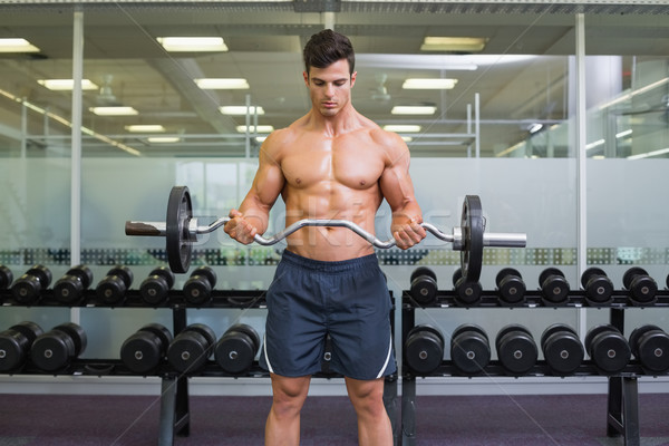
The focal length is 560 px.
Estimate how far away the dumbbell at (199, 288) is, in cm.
280.9
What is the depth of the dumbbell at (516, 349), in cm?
251.2
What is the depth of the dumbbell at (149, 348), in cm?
251.0
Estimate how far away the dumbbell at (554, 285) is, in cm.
279.5
